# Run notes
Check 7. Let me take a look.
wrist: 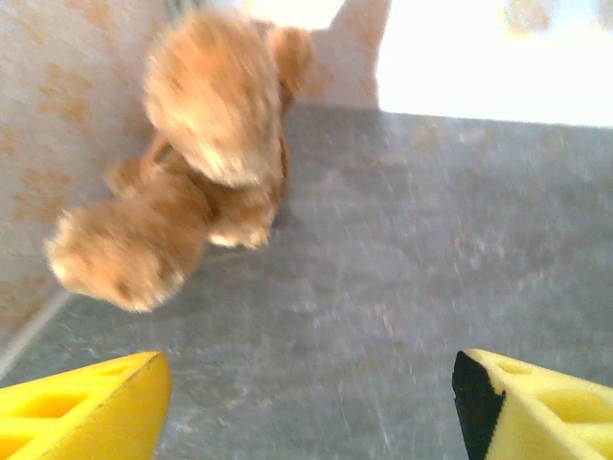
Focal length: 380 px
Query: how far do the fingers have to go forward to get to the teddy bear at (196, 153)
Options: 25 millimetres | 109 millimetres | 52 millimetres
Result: 109 millimetres
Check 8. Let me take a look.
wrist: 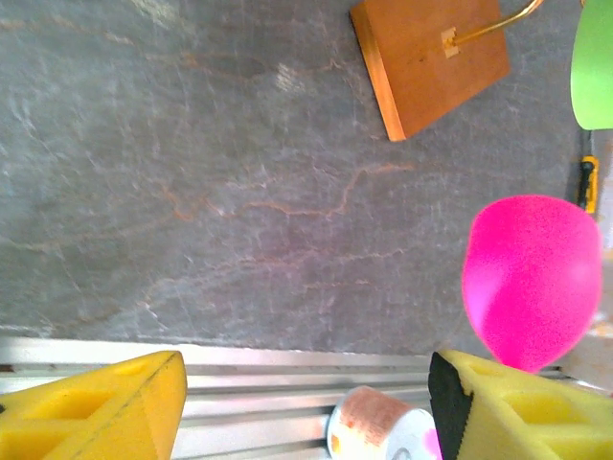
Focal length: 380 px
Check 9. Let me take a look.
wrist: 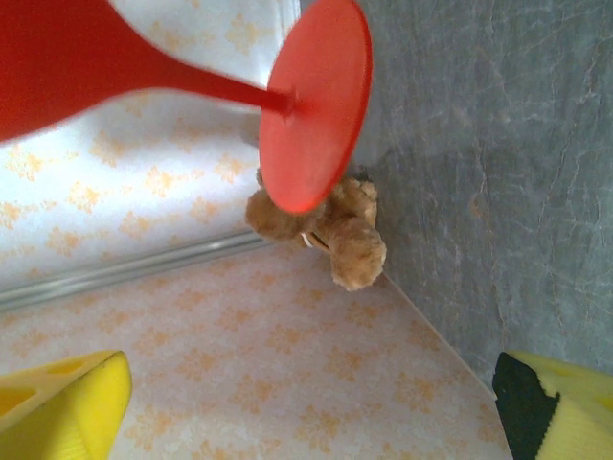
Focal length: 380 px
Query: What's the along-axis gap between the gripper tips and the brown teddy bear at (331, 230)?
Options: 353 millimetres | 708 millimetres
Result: 353 millimetres
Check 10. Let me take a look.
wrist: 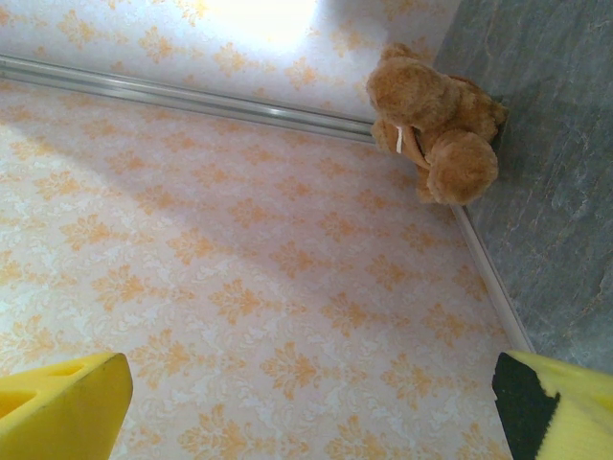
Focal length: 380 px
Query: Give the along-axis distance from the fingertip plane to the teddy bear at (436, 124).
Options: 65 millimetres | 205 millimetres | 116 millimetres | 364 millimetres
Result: 364 millimetres
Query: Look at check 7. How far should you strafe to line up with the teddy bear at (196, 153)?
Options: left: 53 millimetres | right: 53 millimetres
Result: left: 53 millimetres
